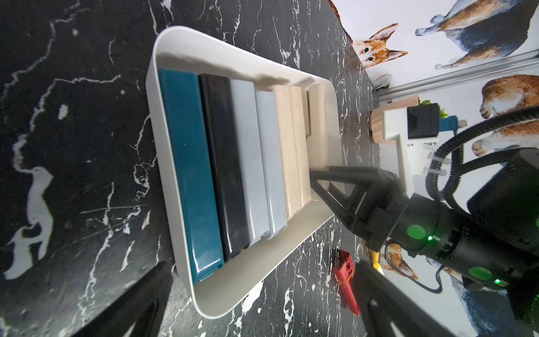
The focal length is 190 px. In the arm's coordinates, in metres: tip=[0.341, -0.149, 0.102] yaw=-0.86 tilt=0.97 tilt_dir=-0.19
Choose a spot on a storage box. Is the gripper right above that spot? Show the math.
Storage box: pixel (233, 292)
Going straight down, the gripper lands at: (204, 246)
Error right in the image ≈ 0.026 m
Error up in the image ≈ -0.040 m
Image right, in the arm's axes = (cos(yaw), sin(yaw)) = (cos(-0.86), sin(-0.86)) = (0.652, -0.758)
Image up, in the arm's axes = (-sin(yaw), cos(yaw)) = (0.758, 0.652)
Move = error right × image right + error up × image up = 0.026 × (0.652, -0.758) + (-0.040) × (0.758, 0.652) = (-0.013, -0.046) m
Target = tip + move = (0.341, -0.149) + (-0.013, -0.046) = (0.328, -0.195) m
Distance to move = √((-0.013)² + (-0.046)²) = 0.048 m
Lined up (within 0.02 m)? 0.048 ≥ 0.02, so no
